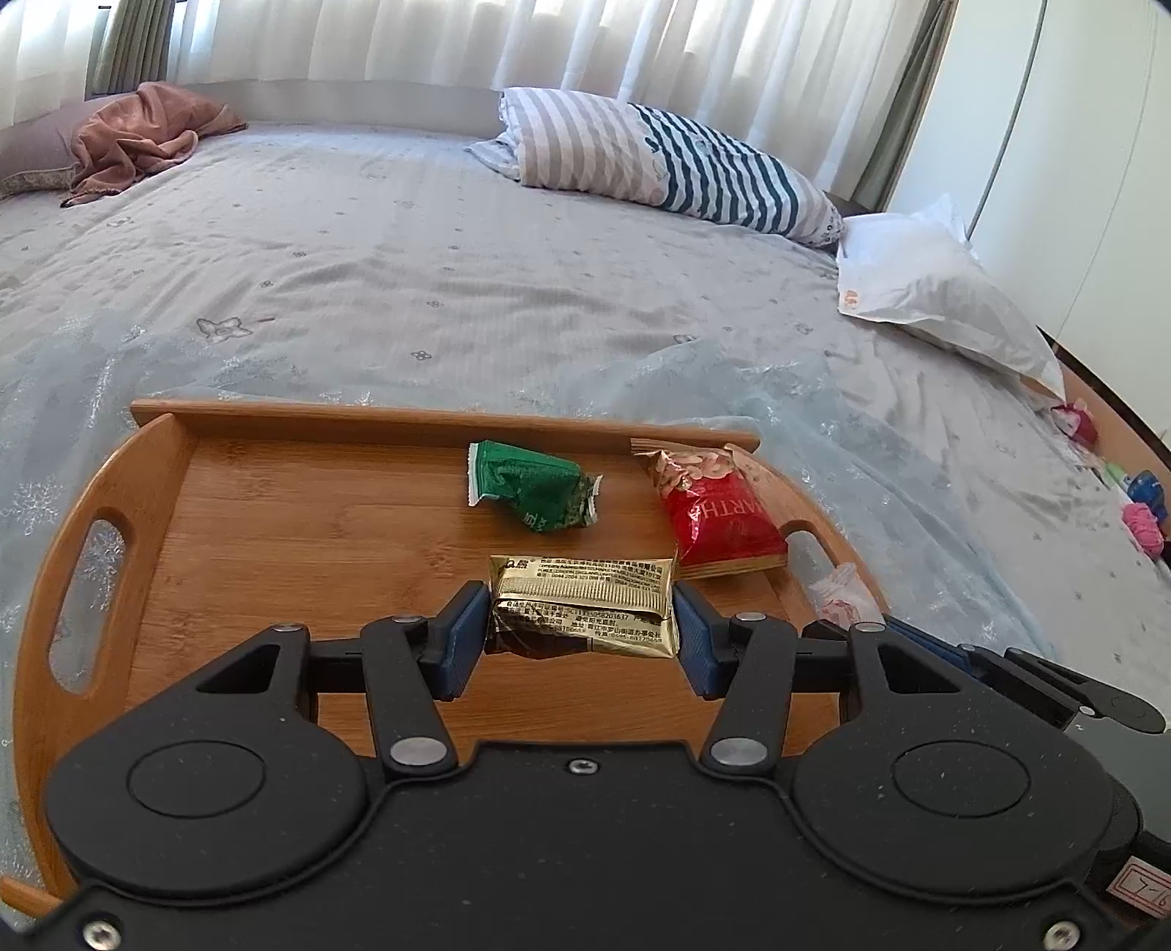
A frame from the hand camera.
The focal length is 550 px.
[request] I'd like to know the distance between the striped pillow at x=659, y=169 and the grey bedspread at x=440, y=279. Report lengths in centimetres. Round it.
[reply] ~78 cm
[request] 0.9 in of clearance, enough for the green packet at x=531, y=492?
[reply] Nope
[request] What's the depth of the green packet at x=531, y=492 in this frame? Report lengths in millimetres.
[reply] ~249 mm
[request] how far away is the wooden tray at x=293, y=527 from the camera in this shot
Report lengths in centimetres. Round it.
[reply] ~22 cm
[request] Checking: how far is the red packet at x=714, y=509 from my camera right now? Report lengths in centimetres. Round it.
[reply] ~26 cm
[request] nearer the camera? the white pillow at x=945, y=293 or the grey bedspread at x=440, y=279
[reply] The grey bedspread
